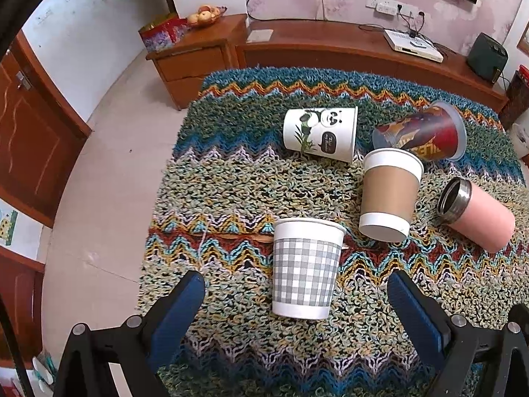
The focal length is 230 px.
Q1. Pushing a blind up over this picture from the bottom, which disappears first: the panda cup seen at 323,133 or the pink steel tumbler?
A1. the pink steel tumbler

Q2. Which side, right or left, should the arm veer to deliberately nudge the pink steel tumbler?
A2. right

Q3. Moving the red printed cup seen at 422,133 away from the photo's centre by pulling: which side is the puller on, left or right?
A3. right

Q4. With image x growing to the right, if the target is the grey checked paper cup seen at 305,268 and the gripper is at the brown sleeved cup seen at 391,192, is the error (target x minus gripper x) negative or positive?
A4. negative

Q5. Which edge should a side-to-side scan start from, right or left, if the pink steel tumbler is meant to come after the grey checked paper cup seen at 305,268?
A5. left

